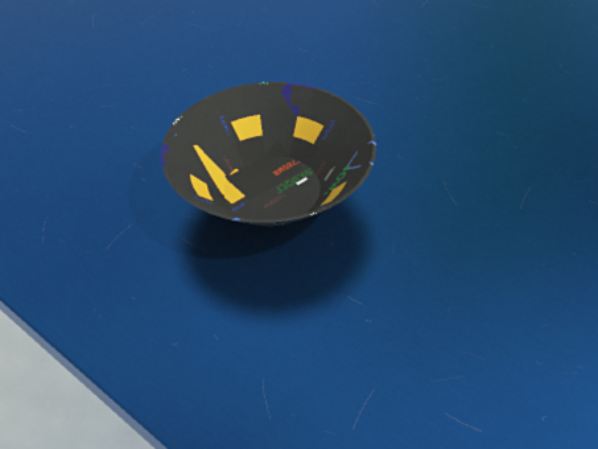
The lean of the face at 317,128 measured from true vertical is 41 deg.
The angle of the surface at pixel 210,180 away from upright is 41 deg.
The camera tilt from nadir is 42 deg.
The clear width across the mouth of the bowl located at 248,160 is 17 cm.
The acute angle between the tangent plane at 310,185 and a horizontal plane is 0 deg.
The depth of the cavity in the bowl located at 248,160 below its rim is 5 cm.
